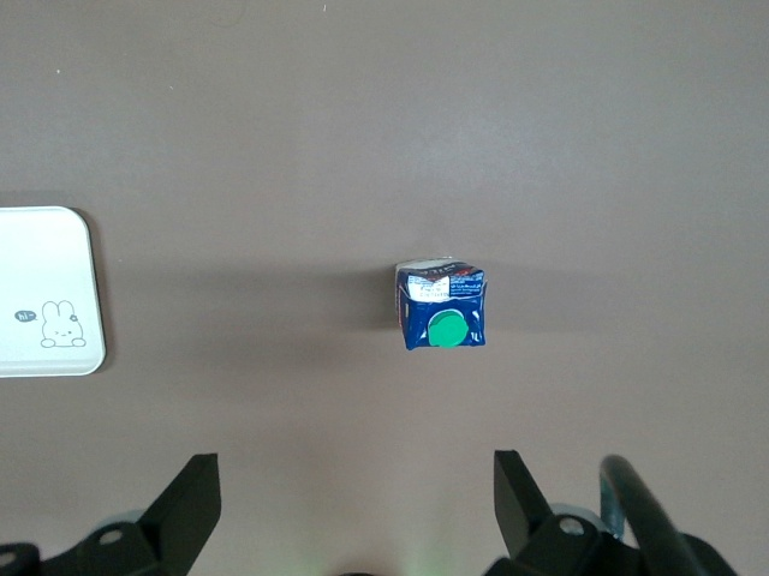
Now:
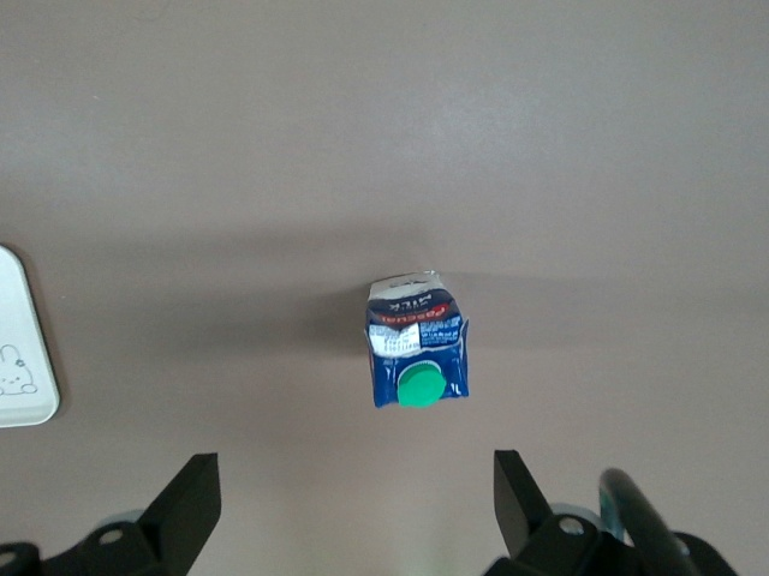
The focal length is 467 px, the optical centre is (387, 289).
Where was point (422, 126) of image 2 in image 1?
[449, 131]
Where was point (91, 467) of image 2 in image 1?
[126, 421]
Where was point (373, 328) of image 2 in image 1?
[411, 278]
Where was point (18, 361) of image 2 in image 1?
[72, 316]
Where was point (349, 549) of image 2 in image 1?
[356, 514]
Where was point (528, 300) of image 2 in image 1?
[532, 288]
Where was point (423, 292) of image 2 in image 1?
[447, 264]
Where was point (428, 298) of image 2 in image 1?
[452, 267]
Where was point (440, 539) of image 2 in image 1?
[441, 509]
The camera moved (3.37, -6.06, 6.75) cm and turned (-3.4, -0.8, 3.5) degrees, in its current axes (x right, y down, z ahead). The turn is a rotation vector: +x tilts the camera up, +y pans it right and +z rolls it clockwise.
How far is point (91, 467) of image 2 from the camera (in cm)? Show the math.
Same point in image 1: (126, 421)
Lens distortion: small
Without the rotation = (126, 421) rotated by (3.4, 0.8, -3.5) degrees = (146, 406)
Parallax in y = 406 - 467 = -61 px
Pixels from centre = 406 - 289 = 117 px
Depth = (focal length * move down - pixels from centre * move ahead) / parallax = (467 * (-6.06) - 117 * 6.75) / (-61) = (-2830.02 - 789.75) / (-61) = -3619.77 / (-61) = 59.3 cm
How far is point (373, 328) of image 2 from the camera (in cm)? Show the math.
Same point in image 1: (411, 278)
Lens distortion: small
Without the rotation = (411, 278) rotated by (3.4, 0.8, -3.5) degrees = (416, 249)
Parallax in y = 249 - 328 = -79 px
Pixels from centre = 249 - 289 = -40 px
Depth = (focal length * move down - pixels from centre * move ahead) / parallax = (467 * (-6.06) - (-40) * 6.75) / (-79) = (-2830.02 - (-270)) / (-79) = -2560.02 / (-79) = 32.4 cm
